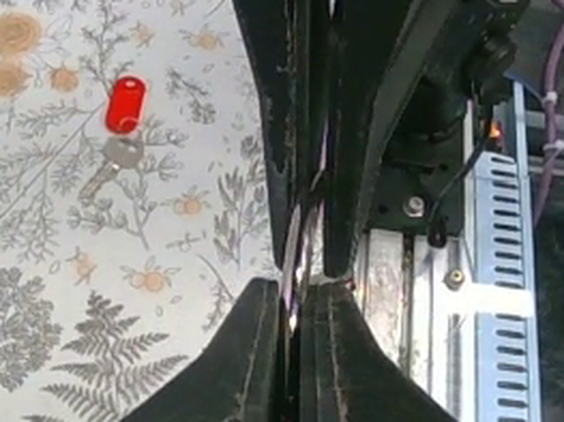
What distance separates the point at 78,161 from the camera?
1.815ft

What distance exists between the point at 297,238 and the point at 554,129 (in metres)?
0.49

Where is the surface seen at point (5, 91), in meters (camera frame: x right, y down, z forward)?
(-0.189, -0.082, 0.574)

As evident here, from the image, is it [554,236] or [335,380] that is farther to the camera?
[554,236]

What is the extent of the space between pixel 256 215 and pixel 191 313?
0.08 metres

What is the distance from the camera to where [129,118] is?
1.869 feet

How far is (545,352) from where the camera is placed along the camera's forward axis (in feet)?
1.71

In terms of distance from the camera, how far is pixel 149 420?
0.276 feet

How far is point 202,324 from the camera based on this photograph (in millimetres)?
508

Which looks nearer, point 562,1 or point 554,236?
point 554,236

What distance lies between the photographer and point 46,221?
1.737 feet

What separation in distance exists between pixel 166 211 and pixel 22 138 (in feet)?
0.36

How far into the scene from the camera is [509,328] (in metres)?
0.53

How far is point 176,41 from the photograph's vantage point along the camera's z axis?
61.2 cm

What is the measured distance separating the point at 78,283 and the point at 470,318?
0.24m

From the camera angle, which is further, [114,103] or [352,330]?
[114,103]

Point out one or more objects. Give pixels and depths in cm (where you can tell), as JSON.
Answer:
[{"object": "table", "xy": [125, 108], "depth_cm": 57.4}, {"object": "wire", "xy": [292, 247]}]

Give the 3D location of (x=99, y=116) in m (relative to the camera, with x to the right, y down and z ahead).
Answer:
(-0.124, -0.065, 0.573)
